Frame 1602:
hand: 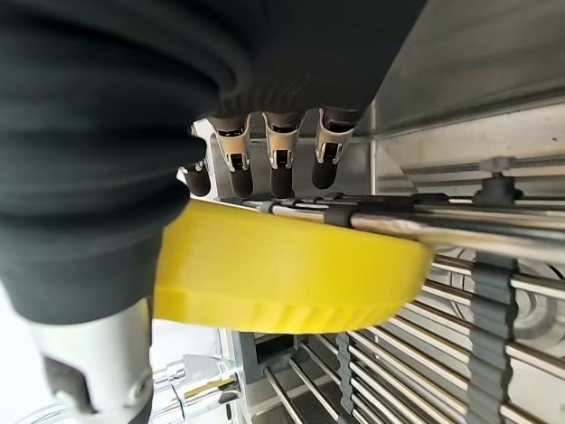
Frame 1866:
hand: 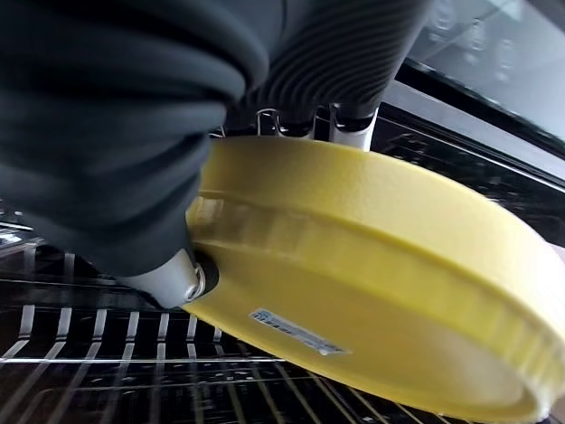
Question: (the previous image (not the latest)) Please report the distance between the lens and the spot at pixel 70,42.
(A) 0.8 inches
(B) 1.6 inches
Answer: B

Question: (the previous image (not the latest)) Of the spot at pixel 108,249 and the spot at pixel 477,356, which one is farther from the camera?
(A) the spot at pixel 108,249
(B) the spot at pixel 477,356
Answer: B

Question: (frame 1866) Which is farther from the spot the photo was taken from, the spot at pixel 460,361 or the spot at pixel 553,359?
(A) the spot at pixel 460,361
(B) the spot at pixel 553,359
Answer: A

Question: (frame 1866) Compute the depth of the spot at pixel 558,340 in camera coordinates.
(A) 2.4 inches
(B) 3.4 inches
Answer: B

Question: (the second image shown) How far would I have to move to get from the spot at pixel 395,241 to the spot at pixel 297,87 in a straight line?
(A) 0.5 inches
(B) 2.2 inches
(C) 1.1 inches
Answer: B

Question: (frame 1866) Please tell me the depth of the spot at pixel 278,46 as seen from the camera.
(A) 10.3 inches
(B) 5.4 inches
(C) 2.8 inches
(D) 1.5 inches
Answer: C

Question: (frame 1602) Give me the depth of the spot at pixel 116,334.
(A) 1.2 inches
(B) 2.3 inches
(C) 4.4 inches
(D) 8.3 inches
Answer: B

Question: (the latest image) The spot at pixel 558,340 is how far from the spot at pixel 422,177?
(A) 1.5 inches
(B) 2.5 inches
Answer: B

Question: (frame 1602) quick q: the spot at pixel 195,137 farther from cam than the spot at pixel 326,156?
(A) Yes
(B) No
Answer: B

